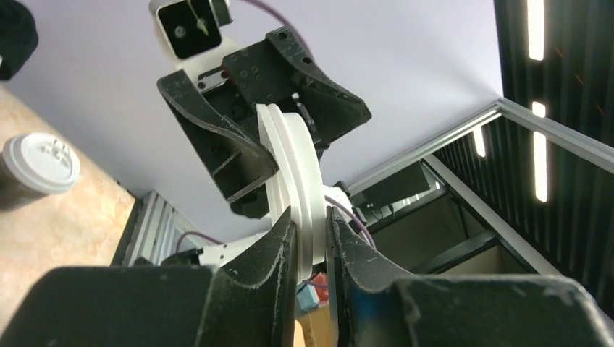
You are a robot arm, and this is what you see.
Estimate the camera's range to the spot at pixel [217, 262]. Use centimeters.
52.4
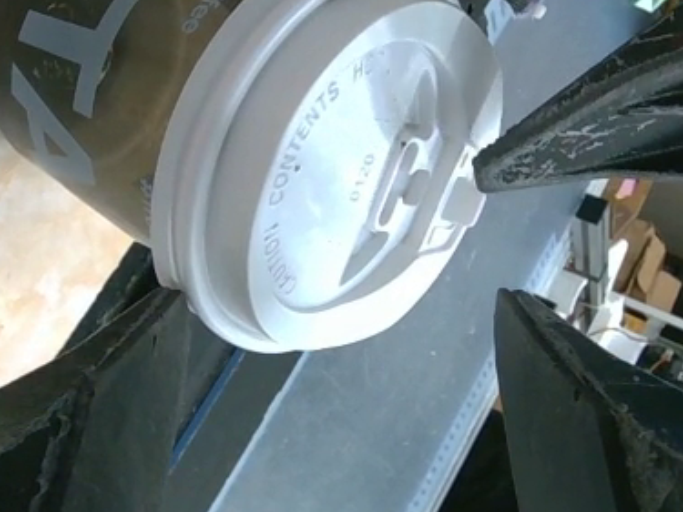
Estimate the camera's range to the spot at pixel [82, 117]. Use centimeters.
16.3
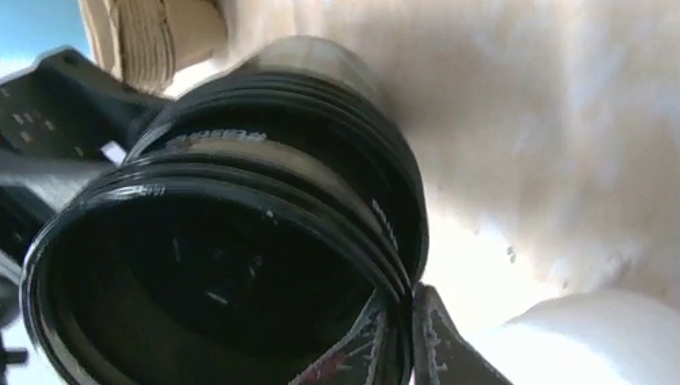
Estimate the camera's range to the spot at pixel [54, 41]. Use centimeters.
49.1
